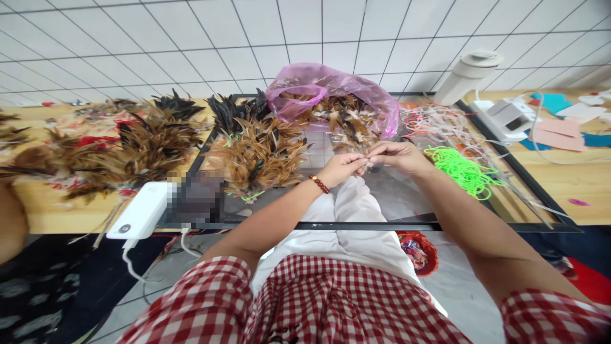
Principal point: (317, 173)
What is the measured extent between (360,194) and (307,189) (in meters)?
0.291

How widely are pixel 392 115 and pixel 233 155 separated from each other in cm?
43.5

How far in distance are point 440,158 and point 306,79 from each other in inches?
17.63

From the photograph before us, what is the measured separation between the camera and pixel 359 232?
446mm

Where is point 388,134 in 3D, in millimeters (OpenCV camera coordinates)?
(191, -139, 408)

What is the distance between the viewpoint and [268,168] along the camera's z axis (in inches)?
12.97

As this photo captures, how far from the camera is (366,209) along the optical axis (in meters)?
0.479

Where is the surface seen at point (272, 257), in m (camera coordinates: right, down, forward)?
(-0.123, 0.301, 0.409)

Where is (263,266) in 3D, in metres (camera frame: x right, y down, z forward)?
(-0.146, 0.329, 0.403)

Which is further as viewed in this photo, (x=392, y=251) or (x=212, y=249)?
(x=392, y=251)

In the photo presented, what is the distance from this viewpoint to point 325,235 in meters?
0.465

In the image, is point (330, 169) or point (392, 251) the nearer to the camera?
point (330, 169)

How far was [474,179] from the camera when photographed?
12.78 inches

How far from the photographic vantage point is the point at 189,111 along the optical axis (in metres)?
0.475

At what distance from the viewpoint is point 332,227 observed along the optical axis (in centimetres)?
29.2

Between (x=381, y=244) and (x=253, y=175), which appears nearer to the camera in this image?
(x=253, y=175)

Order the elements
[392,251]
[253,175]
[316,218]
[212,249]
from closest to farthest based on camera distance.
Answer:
[212,249] → [253,175] → [392,251] → [316,218]

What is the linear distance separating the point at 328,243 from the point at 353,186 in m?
0.263

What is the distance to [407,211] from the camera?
1.056 m

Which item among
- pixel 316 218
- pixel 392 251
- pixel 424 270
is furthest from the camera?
pixel 424 270

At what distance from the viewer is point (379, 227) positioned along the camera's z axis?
293 mm

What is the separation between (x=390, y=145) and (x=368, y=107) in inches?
11.59

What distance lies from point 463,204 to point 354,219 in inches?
11.43
